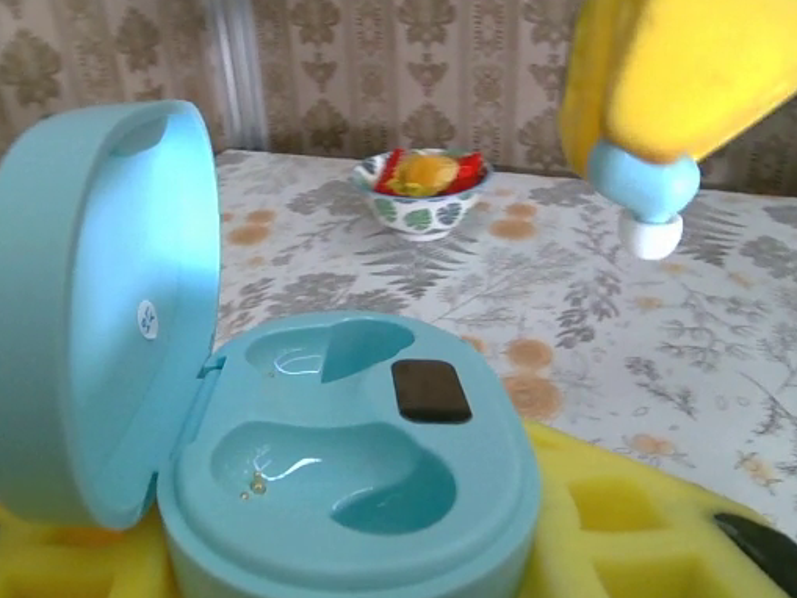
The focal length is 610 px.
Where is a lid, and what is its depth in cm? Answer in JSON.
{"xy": [88, 312], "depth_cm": 6.2}
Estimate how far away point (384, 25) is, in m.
0.710
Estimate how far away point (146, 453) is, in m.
0.064
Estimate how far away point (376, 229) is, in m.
0.562
